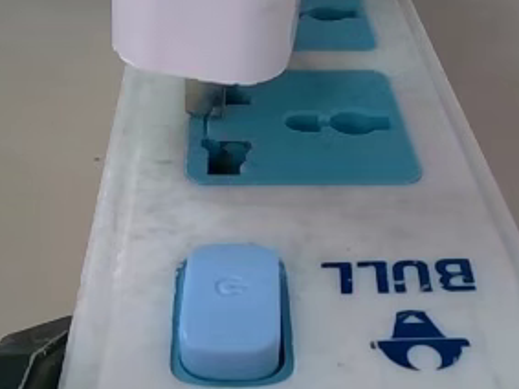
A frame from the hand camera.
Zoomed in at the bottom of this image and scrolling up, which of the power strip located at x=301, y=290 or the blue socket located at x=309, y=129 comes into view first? the power strip
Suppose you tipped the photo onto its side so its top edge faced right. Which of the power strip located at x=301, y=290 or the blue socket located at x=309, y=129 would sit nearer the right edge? the blue socket
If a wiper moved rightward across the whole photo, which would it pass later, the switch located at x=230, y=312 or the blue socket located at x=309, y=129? the blue socket
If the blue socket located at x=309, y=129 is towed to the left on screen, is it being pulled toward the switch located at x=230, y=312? yes
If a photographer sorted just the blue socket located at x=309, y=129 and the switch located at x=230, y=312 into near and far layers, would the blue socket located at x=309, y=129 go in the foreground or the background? the background
